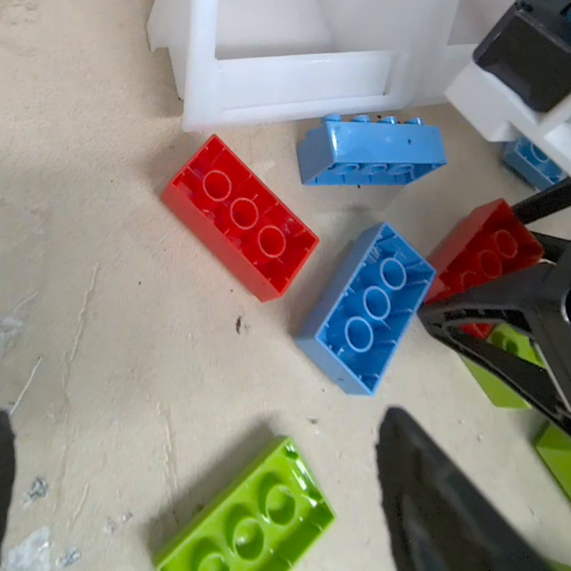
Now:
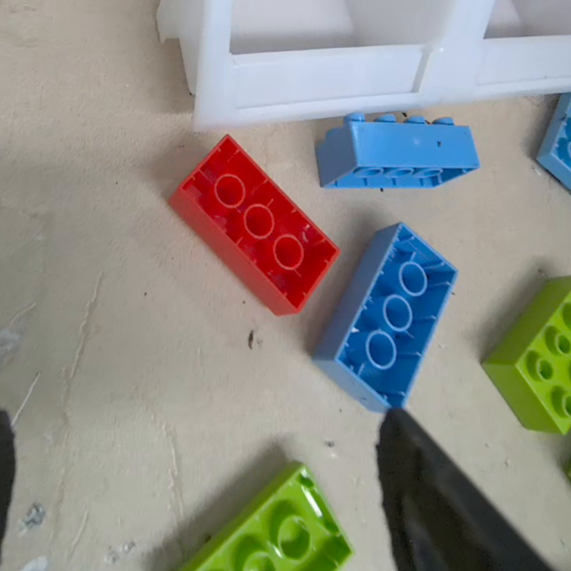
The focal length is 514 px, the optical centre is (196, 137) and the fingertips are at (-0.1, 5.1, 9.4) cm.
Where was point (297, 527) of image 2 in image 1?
[283, 496]
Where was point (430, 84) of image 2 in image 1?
[399, 87]
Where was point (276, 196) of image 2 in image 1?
[260, 190]
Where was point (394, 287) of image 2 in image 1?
[374, 279]
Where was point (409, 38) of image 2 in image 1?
[380, 45]
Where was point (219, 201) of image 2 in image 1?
[207, 196]
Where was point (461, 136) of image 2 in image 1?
[430, 135]
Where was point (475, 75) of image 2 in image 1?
[441, 78]
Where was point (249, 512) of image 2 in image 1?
[238, 482]
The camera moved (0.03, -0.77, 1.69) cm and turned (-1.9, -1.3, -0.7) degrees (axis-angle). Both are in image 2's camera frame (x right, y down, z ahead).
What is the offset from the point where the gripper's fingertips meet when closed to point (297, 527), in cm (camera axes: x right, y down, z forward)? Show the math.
Same point in image 1: (283, 496)
Lens distortion: small
With the camera's turn undone = (283, 496) rotated by (1.9, 1.3, 0.7) degrees = (289, 474)
Shift in y = 474 - 527 = -53 px
Pixels from centre = 474 - 137 = 337 px
Depth = (focal length * move down - pixels from centre * move ahead) / shift = (514 * (-0.77) - 337 * 1.69) / (-53) = (-395.78 - 569.53) / (-53) = -965.31 / (-53) = 18.2 cm
Right of the camera ~ 3.6 cm
Down from the camera ~ 13.0 cm
Offset = (right, down, depth) - fingertips = (3.6, 13.0, 18.2) - (-0.1, 5.1, 9.4) = (3.7, 7.9, 8.8) cm
If I closed now, would that point be between the fingertips? no
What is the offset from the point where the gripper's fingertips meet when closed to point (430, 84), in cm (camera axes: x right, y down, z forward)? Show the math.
Same point in image 1: (399, 87)
Lens distortion: small
With the camera's turn undone = (399, 87) rotated by (1.9, 1.3, 0.7) degrees = (414, 72)
Shift in x = 414 - 430 = -16 px
Pixels from centre = 414 - 196 = 218 px
Depth = (focal length * move right - pixels from centre * move ahead) / shift = (514 * 0.03 - 218 * 1.69) / (-16) = (15.42 - 368.42) / (-16) = -353 / (-16) = 22.1 cm
Right of the camera = (x - centre x) * depth / focal length = (430 - 196) * 22.1 / 514 = 10.1 cm
Down from the camera = (y - centre y) * depth / focal length = (84 - 137) * 22.1 / 514 = -2.3 cm
Offset = (right, down, depth) - fingertips = (10.1, -2.3, 22.1) - (-0.1, 5.1, 9.4) = (10.2, -7.4, 12.7) cm
If I closed now, would that point be between the fingertips? no
